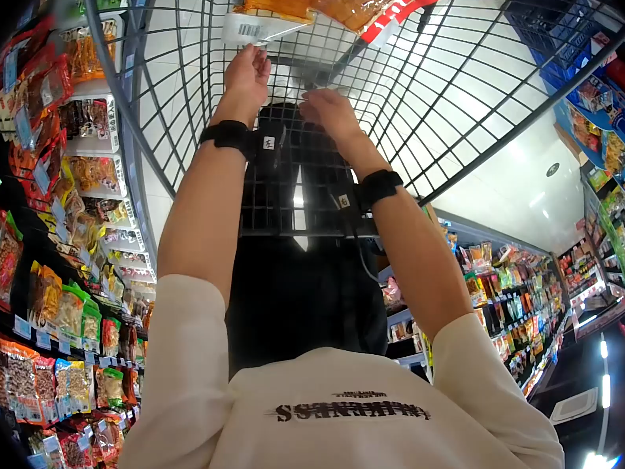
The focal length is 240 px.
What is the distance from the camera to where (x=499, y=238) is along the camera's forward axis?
81.20 inches

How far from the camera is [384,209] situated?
0.301 m

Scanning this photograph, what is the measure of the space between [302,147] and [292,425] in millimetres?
488

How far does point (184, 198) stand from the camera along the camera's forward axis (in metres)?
0.220

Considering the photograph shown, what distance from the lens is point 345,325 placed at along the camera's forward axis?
1.590ft

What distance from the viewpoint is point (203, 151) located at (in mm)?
246

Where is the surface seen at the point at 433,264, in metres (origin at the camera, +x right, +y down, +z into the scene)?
(0.140, 0.034, 0.254)

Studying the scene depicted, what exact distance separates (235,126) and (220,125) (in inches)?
0.69

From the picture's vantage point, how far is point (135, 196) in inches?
36.15

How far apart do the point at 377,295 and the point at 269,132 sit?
42.1cm

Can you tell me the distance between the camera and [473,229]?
1.877m

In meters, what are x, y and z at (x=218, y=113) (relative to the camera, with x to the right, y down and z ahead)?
(-0.121, -0.155, 0.268)

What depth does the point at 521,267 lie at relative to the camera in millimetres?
2480

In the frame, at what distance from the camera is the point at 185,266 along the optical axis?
20.0 centimetres

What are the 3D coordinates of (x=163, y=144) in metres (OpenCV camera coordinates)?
(-0.477, -0.285, 0.628)
